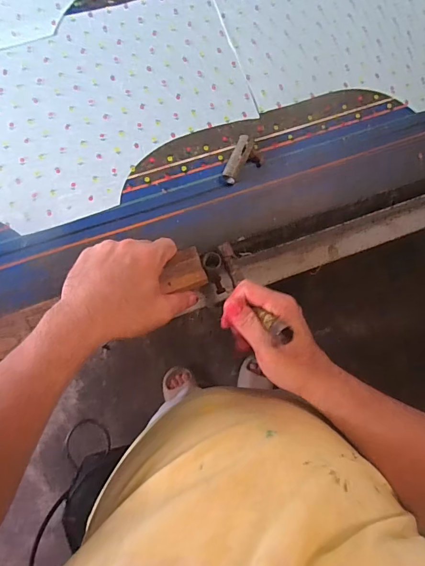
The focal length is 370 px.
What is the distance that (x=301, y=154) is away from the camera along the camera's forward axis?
50.3 cm

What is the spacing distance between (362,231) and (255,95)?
0.24 meters

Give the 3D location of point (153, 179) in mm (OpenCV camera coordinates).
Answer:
(-77, -135, 486)

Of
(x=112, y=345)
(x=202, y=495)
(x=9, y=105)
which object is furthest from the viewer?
(x=112, y=345)

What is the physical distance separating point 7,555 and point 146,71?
60.38 inches

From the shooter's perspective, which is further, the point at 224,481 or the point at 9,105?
the point at 9,105

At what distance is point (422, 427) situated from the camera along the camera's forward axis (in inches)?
13.95

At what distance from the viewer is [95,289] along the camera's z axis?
1.174ft

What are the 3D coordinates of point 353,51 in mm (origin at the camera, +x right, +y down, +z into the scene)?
(203, -333, 535)

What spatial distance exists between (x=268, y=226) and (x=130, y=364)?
0.99 m

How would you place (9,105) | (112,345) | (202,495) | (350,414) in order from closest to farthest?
(202,495) < (350,414) < (9,105) < (112,345)

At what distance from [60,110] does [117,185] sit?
0.423 ft

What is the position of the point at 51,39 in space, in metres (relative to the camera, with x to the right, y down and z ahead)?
(-0.217, -0.328, 0.502)

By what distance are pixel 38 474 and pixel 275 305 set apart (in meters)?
1.36

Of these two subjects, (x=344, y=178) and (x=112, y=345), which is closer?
(x=344, y=178)

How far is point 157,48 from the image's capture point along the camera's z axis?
51.3 cm

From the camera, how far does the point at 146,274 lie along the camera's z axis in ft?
1.22

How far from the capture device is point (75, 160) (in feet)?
1.57

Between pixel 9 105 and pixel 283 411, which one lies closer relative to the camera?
pixel 283 411

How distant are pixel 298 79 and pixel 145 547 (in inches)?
22.11

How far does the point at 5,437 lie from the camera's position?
1.018ft

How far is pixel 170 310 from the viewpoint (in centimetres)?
39.1

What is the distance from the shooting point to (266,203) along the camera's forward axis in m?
0.49
